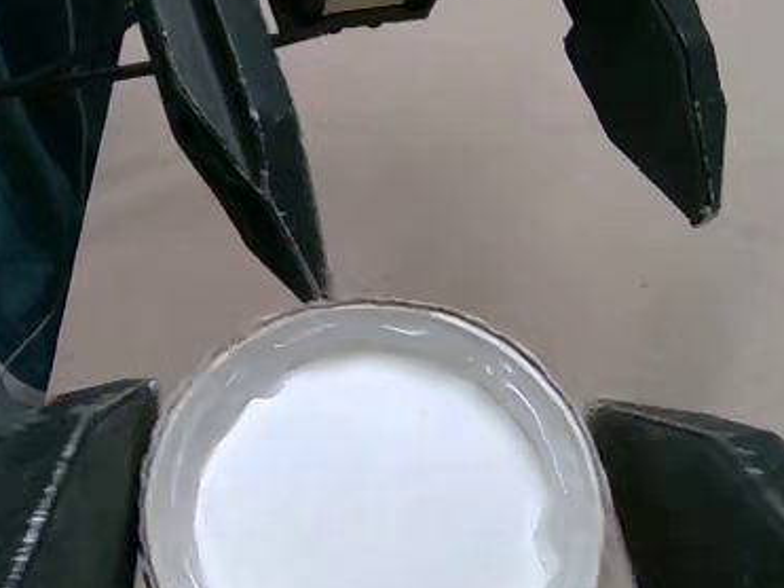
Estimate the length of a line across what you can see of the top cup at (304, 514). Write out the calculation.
Physical size ≈ 4.9 cm
Endpoints: (144, 497), (602, 548)
Apparent size = √((602 − 144)² + (548 − 497)²) = 461 px
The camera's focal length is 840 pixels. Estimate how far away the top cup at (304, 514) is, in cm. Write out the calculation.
Depth = focal length × physical size / apparent size = 840 × 4.9 / 461 = 8.9 cm
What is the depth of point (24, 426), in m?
0.08
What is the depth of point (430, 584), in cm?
8.8
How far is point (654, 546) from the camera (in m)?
0.09
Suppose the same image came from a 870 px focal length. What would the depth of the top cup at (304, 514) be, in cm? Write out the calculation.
Depth = focal length × physical size / apparent size = 870 × 4.9 / 461 = 9.2 cm
